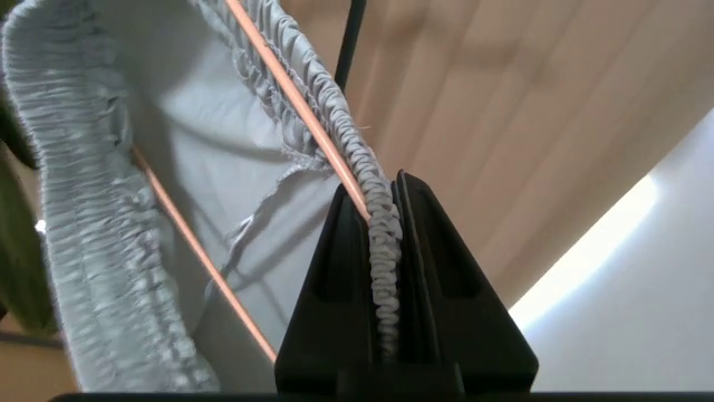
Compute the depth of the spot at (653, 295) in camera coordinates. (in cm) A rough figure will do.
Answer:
78 centimeters.
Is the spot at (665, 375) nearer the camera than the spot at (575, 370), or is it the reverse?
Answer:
The spot at (665, 375).
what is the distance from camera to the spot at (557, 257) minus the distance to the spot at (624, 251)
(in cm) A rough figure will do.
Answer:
24 centimeters.
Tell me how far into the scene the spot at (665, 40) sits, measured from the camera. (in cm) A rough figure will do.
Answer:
73 centimeters.
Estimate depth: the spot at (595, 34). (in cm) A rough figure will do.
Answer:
75 centimeters.
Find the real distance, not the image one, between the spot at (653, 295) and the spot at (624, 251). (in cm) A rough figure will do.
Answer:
12 centimeters.
